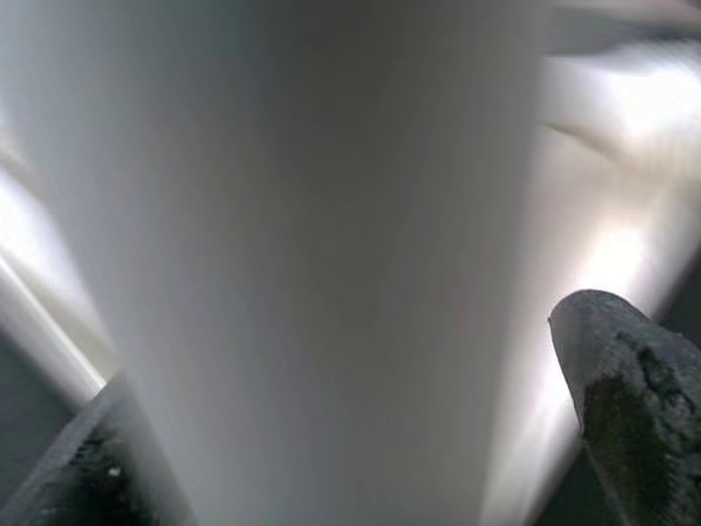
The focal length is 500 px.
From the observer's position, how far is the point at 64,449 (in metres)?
0.073

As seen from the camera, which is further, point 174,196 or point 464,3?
point 464,3

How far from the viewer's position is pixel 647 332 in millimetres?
75

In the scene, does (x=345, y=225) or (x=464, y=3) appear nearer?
(x=345, y=225)

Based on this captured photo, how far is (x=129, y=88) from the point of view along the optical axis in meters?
0.069

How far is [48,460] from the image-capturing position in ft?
0.247

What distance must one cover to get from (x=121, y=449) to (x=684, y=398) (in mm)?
78

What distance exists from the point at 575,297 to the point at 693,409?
2.5 cm

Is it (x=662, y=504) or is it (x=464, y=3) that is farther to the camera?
(x=464, y=3)

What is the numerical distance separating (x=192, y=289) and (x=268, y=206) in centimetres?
1.4

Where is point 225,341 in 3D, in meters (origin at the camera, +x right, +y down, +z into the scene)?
(-0.015, 0.010, 0.061)

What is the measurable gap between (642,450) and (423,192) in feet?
0.156

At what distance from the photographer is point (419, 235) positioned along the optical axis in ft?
0.192

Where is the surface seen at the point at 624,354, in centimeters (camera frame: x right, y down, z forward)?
(3.7, 1.2, 6.5)

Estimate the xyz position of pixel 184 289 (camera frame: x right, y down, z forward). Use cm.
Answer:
(-2.0, 0.3, 5.9)

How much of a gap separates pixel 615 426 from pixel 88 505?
71mm

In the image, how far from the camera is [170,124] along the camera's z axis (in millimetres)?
61

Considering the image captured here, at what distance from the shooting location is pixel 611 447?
6.9 centimetres

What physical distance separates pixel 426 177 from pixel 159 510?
6.5 centimetres

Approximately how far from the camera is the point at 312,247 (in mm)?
57

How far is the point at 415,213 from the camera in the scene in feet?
0.187
